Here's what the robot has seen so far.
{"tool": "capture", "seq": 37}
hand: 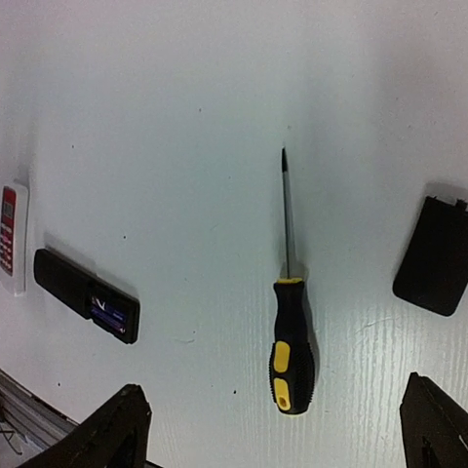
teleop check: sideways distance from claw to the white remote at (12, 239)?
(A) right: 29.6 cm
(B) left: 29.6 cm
(B) left: 29.6 cm

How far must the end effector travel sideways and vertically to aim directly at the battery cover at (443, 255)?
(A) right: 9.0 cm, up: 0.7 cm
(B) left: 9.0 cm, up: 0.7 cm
(A) right: 9.0 cm, up: 0.7 cm

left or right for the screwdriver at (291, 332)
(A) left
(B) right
(B) right

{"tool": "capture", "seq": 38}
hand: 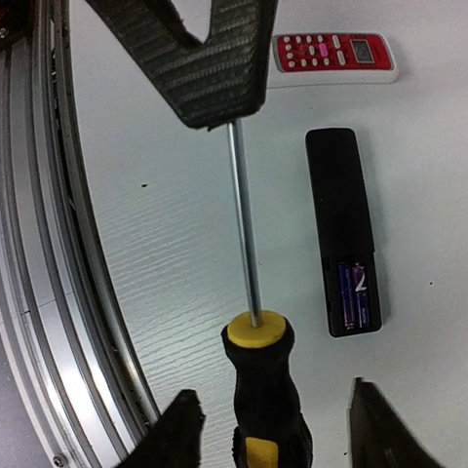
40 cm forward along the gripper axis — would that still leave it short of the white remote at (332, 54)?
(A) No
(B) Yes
(A) No

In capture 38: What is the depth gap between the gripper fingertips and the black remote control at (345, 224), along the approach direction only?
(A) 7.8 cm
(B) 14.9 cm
(B) 14.9 cm

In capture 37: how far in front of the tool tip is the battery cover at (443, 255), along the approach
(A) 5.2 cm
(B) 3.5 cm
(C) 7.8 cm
(C) 7.8 cm

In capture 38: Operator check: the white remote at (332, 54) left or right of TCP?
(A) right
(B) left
(A) right

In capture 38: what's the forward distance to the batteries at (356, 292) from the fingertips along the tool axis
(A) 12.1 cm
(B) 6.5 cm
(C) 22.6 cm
(A) 12.1 cm

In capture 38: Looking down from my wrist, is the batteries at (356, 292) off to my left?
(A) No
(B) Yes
(A) No

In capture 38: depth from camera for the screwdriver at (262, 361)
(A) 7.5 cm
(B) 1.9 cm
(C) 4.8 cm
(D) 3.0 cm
(A) 7.5 cm

